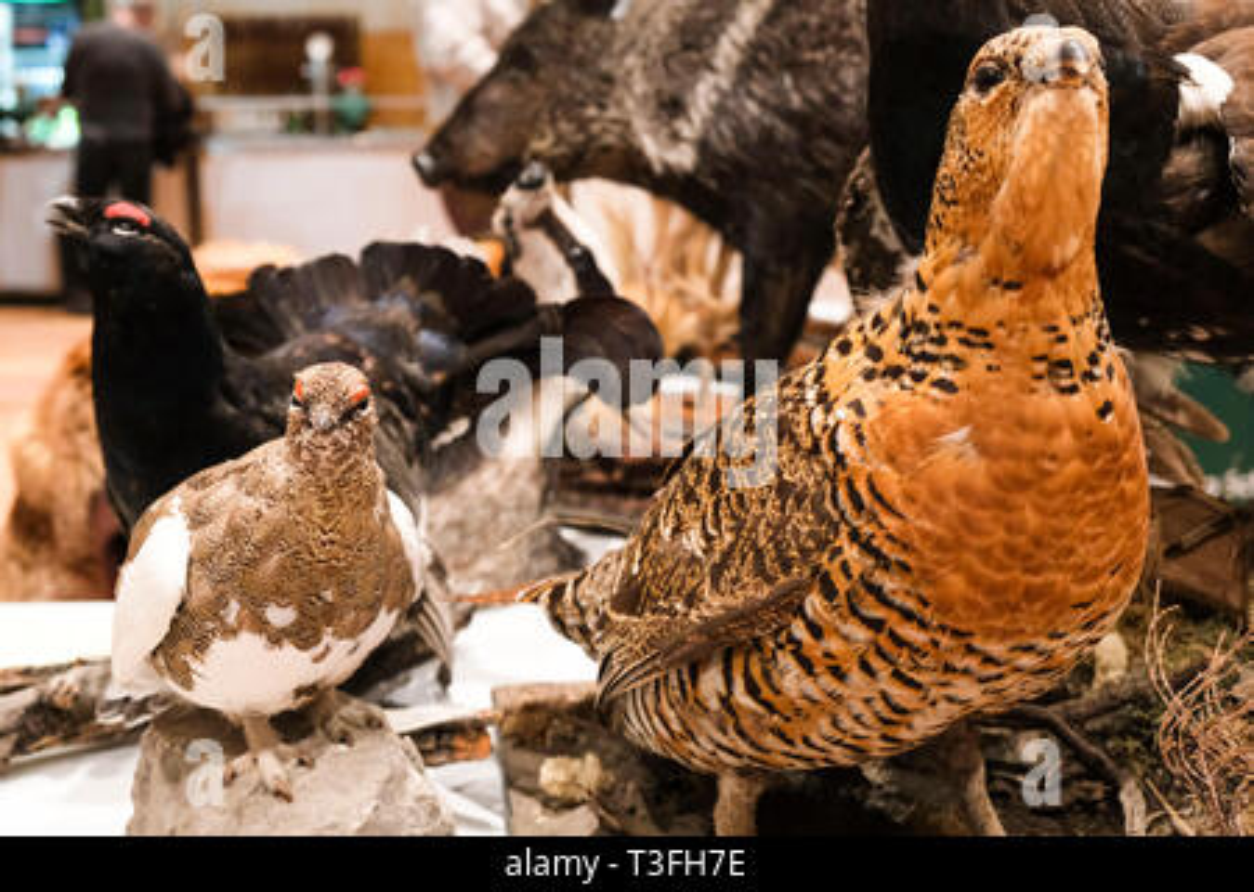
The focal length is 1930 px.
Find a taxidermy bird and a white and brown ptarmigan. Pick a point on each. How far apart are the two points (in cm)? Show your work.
Taxidermy bird: at (901, 486), depth ≈ 94.9 cm
White and brown ptarmigan: at (274, 575), depth ≈ 106.2 cm
Difference across the image ≈ 33.3 cm
Depth difference = 106.2 − 94.9 = 11.3 cm
Total distance = √(difference across the image² + depth difference²) = √(33.3² + 11.3²) = 35.2 cm
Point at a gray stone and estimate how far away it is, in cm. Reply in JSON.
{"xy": [319, 784], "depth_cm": 111.1}
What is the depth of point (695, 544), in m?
1.049
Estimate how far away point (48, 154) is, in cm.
120.7
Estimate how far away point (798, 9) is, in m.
1.476
